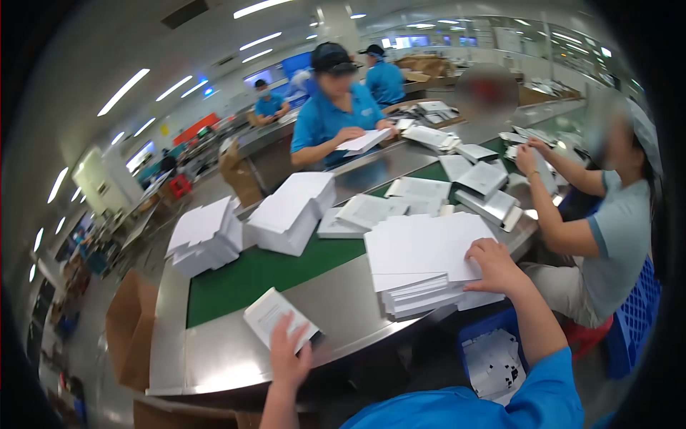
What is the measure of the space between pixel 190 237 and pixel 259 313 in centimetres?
36.8

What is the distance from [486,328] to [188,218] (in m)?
1.453

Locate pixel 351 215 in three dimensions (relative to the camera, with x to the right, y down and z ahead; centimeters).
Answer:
(5.0, -3.9, 66.4)

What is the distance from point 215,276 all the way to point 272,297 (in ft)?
1.061

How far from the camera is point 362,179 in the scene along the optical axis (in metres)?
1.047

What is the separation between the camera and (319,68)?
0.718m

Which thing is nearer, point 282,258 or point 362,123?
point 282,258

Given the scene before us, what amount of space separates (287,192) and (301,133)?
33.3cm

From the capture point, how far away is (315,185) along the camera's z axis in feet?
2.422

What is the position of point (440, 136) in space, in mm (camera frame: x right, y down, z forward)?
(492, -426, 871)

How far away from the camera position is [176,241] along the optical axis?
650 mm

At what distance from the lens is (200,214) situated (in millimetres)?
689

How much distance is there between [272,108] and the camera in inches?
91.44

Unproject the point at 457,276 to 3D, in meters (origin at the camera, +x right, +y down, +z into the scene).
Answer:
(0.245, 0.097, 0.382)

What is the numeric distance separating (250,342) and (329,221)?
44.2cm

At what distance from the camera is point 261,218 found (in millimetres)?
690

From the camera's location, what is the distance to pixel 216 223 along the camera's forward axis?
0.629 meters

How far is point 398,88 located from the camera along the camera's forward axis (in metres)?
1.702

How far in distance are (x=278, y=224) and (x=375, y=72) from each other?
5.888ft
